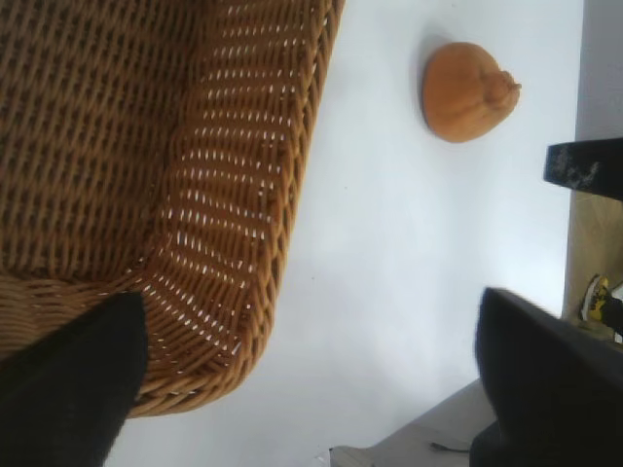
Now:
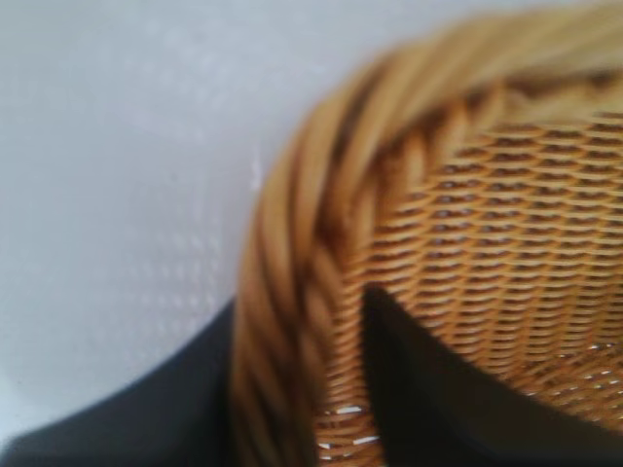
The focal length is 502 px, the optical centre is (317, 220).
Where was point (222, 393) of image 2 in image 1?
on the gripper
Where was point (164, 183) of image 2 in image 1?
out of view
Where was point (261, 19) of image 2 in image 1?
out of view
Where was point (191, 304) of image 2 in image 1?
out of view
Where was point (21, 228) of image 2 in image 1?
out of view
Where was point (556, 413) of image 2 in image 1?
on the gripper
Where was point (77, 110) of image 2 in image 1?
out of view
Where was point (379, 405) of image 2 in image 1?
on the gripper
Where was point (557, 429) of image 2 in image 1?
on the gripper
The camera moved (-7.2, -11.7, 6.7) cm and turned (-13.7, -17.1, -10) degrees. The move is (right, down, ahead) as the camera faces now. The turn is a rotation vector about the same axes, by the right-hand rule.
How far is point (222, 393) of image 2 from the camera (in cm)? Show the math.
Match in image 1: it moves with the camera, so can't triangulate
Depth by eye ≈ 7.7 cm
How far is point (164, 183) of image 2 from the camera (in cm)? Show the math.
Match in image 1: out of view, so can't triangulate
Depth by eye ≈ 15.2 cm
